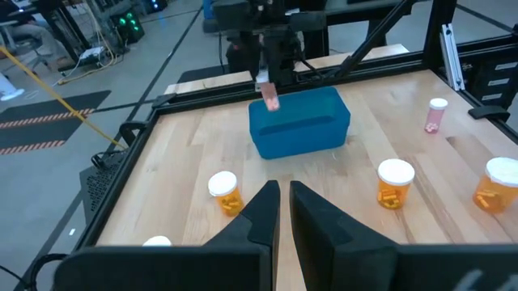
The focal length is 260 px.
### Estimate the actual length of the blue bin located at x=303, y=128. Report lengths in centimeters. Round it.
Looks like 18 cm.

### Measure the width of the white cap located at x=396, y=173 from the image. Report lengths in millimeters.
Roughly 46 mm.

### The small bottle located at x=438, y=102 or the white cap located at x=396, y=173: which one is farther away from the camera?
The small bottle, by depth.

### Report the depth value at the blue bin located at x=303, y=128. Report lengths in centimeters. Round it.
About 47 cm.

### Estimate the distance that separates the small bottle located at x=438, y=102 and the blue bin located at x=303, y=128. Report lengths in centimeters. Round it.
Straight line: 24 cm.

